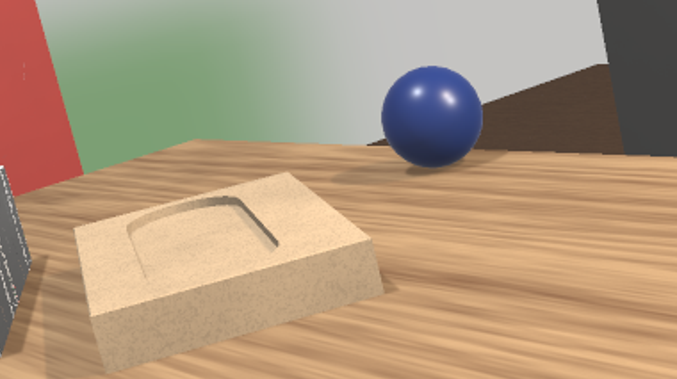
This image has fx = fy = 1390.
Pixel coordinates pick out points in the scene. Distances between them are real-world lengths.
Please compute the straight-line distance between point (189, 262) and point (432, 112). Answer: 148 mm
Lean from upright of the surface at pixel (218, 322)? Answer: 0 deg
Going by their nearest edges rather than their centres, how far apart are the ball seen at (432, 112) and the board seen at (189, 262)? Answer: 49 mm
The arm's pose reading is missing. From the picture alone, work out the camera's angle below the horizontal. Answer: 12 deg
